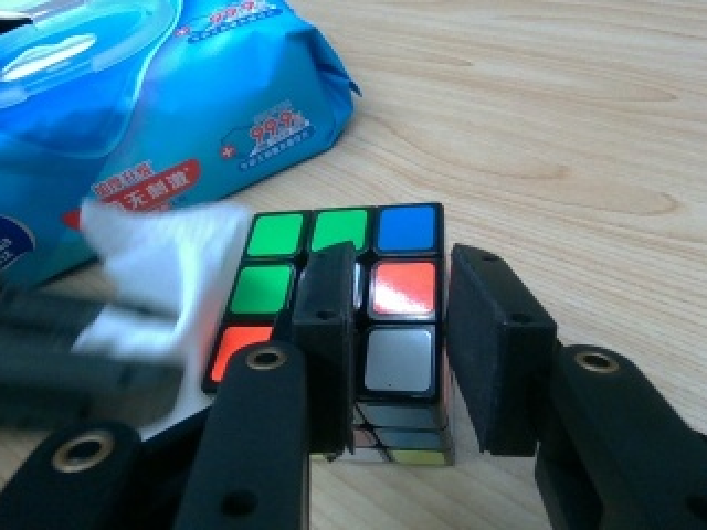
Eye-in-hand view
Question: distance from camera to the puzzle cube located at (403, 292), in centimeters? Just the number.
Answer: 9.6

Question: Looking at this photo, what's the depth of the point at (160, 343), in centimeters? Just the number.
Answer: 10.6

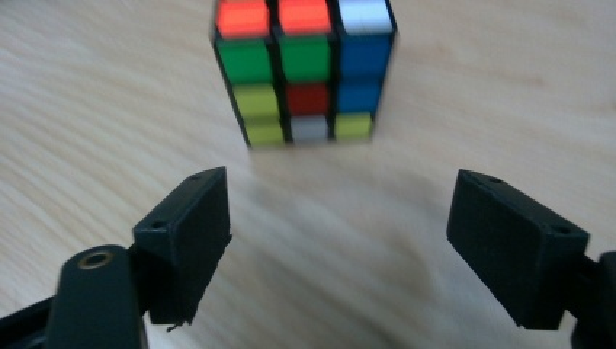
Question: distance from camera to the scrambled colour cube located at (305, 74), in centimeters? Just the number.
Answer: 10.7

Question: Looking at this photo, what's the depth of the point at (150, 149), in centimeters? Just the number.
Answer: 14.0

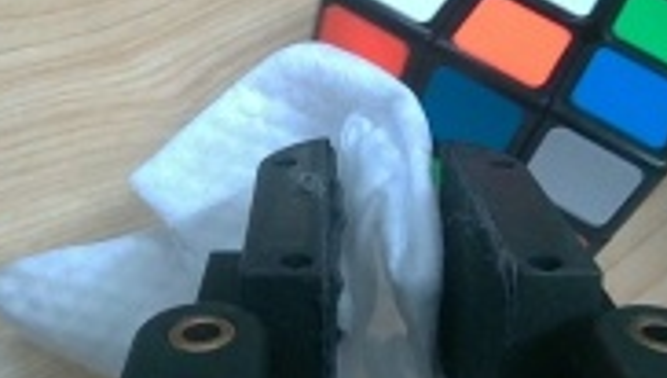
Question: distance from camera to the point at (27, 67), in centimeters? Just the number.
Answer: 16.8

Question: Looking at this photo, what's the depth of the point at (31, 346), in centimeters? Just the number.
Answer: 13.6

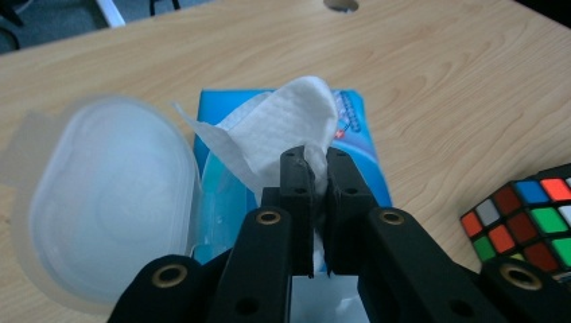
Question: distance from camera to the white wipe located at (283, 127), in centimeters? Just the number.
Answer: 11.8

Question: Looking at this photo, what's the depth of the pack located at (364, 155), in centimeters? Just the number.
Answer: 16.7

